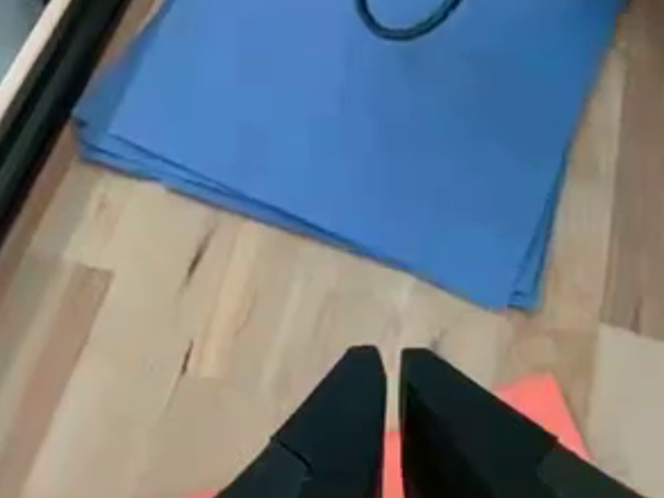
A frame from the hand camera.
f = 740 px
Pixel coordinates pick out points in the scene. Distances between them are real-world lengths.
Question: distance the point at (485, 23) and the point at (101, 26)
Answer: Approximately 21.3 centimetres

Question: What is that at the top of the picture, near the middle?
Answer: It is a dark, curved, loop-like object, only partly in view.

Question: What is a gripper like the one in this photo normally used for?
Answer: It is used for grasping and picking up objects.

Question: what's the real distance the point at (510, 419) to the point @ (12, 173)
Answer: Approximately 31.8 centimetres

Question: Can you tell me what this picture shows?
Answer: A close view from above of a wooden surface with overlapping blue sheets, something flat and red lying nearby, and dark gripper fingers reaching in from the bottom.

